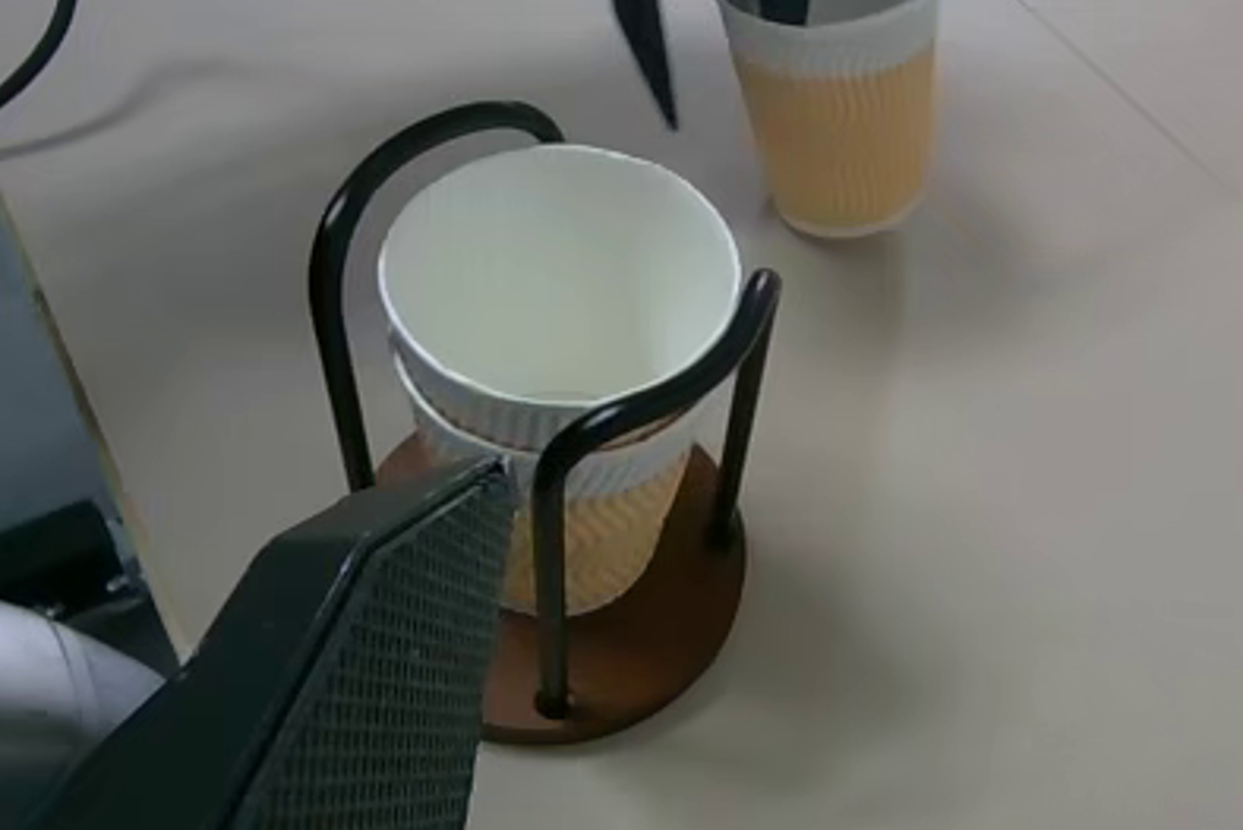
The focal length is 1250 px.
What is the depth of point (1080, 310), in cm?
43.0
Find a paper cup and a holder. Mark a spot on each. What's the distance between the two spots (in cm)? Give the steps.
Paper cup: pixel (840, 86), depth ≈ 38.1 cm
Holder: pixel (657, 642), depth ≈ 32.2 cm
Difference across the image ≈ 16.3 cm
Depth difference = 38.1 - 32.2 = 5.9 cm
Straight-line distance = √(difference across the image² + depth difference²) = √(16.3² + 5.9²) = 17.3 cm
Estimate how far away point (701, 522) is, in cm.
34.6
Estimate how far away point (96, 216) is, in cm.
39.0
